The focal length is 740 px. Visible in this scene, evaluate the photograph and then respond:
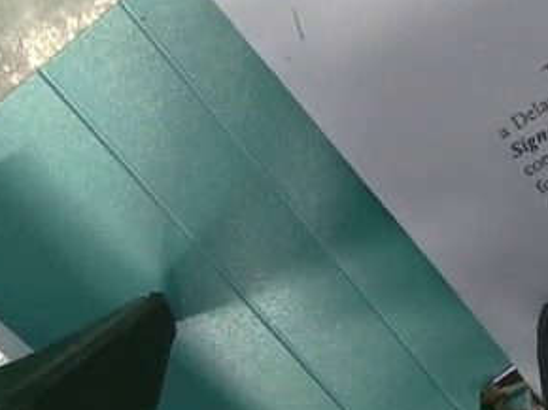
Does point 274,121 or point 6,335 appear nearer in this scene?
point 274,121

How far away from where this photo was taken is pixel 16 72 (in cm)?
14.4

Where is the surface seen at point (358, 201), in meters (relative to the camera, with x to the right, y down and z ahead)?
(0.016, -0.001, 0.141)

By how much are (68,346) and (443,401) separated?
8.0cm

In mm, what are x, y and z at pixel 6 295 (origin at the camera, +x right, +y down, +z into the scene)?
(-55, 19, 163)

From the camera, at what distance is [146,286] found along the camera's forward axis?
157mm

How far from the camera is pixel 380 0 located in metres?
0.127

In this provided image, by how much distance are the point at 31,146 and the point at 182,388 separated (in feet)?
0.196

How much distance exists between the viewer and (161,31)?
0.136 meters

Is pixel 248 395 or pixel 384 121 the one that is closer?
pixel 384 121

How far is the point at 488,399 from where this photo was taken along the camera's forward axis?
153 millimetres

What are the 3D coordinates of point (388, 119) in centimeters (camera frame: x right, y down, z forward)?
(2.1, -1.5, 13.4)

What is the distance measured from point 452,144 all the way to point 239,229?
1.77 inches

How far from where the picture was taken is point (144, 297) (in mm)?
147

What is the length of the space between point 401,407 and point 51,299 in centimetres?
7.7

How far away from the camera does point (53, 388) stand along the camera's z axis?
10.3cm

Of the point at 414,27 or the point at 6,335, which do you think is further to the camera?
the point at 6,335

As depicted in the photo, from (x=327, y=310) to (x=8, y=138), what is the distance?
0.070m

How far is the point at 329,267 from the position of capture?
0.484 ft

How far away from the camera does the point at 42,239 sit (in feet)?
0.514

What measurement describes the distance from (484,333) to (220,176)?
0.203 feet
